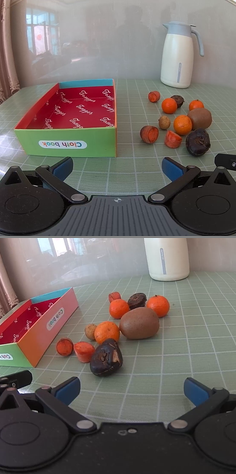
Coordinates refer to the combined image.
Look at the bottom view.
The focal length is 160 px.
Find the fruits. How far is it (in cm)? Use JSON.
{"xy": [138, 324], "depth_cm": 22.1}
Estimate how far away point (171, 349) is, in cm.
21.4
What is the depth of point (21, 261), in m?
0.56
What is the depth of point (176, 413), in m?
0.14
